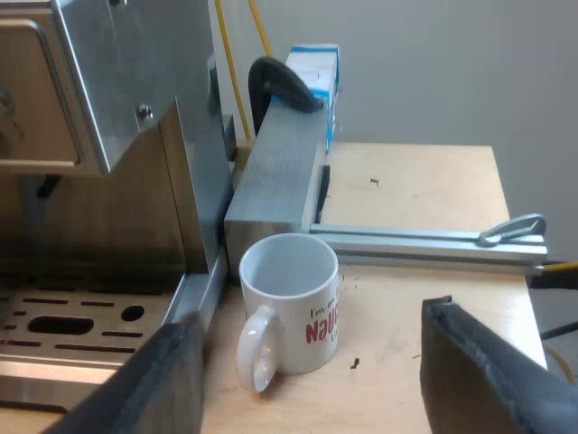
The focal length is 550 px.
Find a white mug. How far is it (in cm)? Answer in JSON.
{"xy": [293, 313], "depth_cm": 42.7}
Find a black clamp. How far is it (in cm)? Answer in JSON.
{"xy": [280, 87], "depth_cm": 71.6}
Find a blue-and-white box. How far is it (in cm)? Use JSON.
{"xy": [317, 67], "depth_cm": 80.2}
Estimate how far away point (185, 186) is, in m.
0.463
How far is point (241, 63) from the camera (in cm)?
130.0
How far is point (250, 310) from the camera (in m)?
0.445
